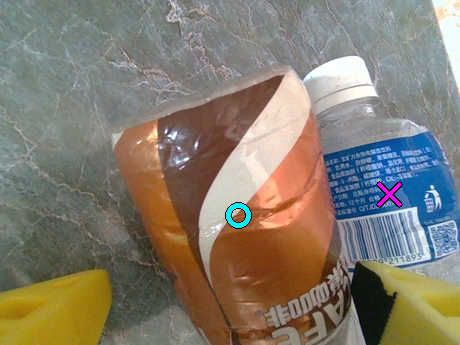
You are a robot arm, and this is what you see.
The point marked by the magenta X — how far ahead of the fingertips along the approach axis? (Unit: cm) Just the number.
2
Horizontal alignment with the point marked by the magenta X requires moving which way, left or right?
right
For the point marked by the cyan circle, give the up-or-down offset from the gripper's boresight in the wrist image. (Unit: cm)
3 up
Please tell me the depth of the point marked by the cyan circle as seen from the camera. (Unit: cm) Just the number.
7
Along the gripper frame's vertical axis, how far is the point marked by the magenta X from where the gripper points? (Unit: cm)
2 up
